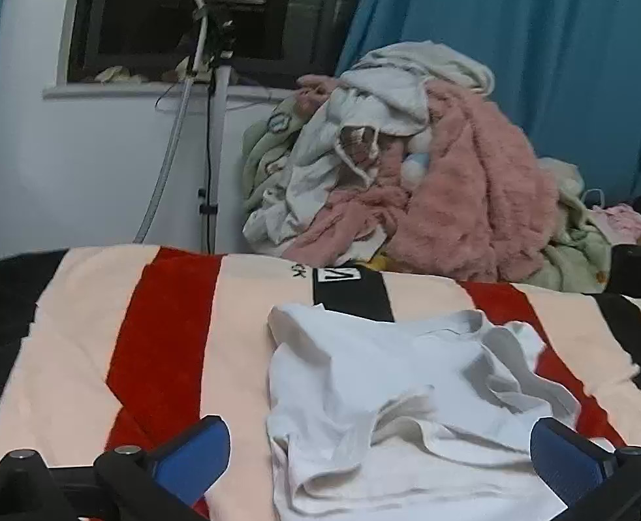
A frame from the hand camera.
[request] Which one is less deep in the scene, the point at column 48, row 75 or the point at column 2, row 268?
[reply] the point at column 2, row 268
[request] Let me check the distance from the point at column 2, row 268 to the point at column 312, row 121.
[reply] about 0.92 meters
[request] Compute the depth of the point at column 126, row 136 in camera coordinates.
[reply] about 1.53 meters
